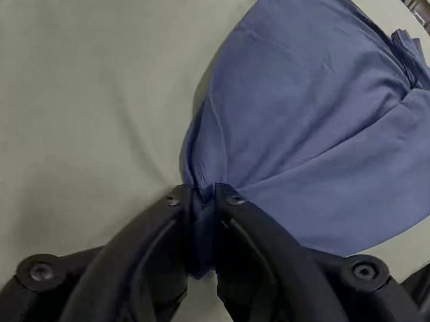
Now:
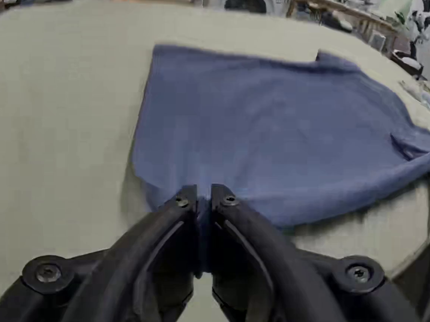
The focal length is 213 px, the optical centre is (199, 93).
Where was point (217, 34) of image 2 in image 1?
out of view
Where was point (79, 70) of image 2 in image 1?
out of view
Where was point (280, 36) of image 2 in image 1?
out of view
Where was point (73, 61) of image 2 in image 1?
out of view
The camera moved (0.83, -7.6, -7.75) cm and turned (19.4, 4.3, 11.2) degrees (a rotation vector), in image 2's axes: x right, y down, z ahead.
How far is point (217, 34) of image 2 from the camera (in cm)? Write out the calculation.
In image 1: out of view, so can't triangulate
Depth by eye ≈ 66.4 cm
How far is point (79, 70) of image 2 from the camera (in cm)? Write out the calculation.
In image 1: out of view, so can't triangulate
Depth by eye ≈ 37.5 cm
